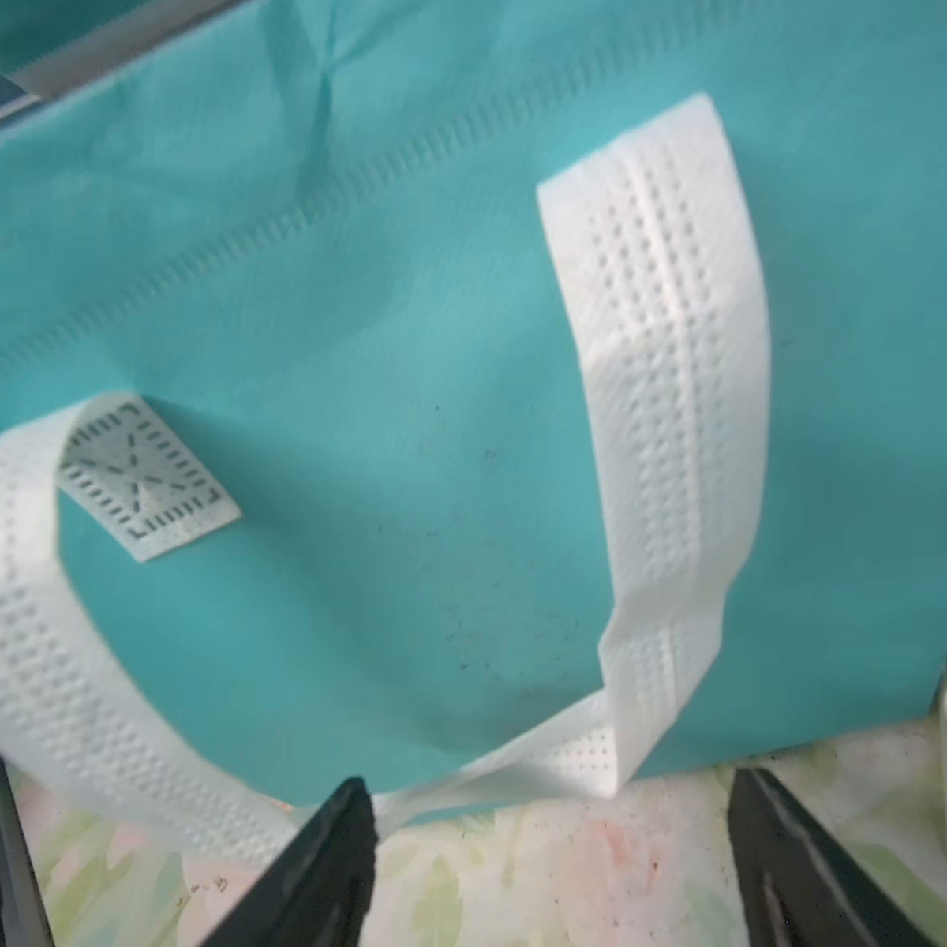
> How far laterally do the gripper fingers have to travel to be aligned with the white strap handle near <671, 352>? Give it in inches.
right 0.6 in
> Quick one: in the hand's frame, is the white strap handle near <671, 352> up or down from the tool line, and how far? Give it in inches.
up 2.8 in
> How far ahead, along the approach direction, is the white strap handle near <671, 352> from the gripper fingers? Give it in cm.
0.6 cm
